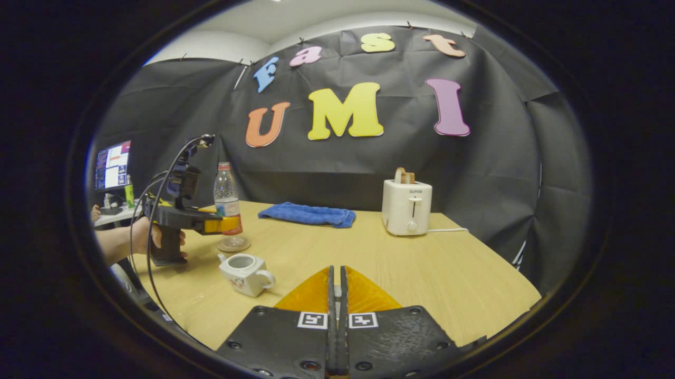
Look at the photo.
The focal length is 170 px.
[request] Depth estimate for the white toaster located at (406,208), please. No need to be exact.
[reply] That's 42cm.
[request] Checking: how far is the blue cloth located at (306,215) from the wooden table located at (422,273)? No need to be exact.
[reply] They're about 45cm apart.
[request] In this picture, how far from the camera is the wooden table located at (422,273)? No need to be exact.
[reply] Its depth is about 25cm.
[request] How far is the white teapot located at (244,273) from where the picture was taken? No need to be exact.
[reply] Maybe 17cm.
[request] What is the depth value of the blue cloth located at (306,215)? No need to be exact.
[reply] I'd estimate 60cm.
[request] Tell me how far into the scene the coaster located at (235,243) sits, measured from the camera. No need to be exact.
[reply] About 35cm from the camera.
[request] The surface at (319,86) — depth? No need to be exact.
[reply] Maybe 70cm.
